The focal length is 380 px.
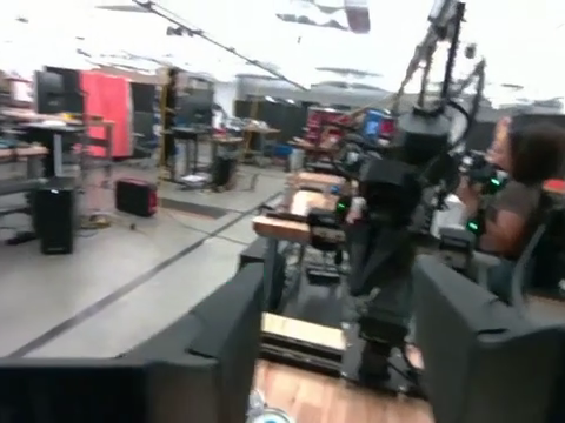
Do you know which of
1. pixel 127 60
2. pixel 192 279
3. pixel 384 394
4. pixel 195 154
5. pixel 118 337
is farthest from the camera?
pixel 195 154

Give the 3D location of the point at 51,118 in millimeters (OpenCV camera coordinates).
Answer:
(-2589, -1046, 4258)

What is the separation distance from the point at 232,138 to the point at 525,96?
12.592 feet

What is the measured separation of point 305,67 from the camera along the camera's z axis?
17.254ft

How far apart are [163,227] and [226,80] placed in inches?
100.25

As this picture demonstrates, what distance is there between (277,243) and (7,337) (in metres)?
1.625

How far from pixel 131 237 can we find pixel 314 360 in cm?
350.0

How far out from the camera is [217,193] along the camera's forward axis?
590.7 centimetres

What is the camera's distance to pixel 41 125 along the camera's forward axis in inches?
154.95

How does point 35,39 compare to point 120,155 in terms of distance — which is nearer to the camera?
point 35,39

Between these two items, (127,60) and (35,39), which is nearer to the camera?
(35,39)

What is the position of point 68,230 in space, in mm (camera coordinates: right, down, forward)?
(-1894, 173, 3370)

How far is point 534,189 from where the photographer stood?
1.862 m

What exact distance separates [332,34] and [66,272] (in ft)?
13.818

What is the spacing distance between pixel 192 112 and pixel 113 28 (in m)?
1.462

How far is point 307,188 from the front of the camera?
2449 millimetres

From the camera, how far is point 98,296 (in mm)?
2697

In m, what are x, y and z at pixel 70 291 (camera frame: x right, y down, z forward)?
(-1.530, 0.581, 2.731)

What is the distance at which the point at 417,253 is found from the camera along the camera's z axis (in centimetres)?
40.3

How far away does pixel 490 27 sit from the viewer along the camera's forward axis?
13.913 feet

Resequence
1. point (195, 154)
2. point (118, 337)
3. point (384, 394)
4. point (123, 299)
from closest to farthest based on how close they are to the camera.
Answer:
point (384, 394), point (118, 337), point (123, 299), point (195, 154)

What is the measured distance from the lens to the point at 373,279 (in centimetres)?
37.9

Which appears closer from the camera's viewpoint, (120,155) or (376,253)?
(376,253)
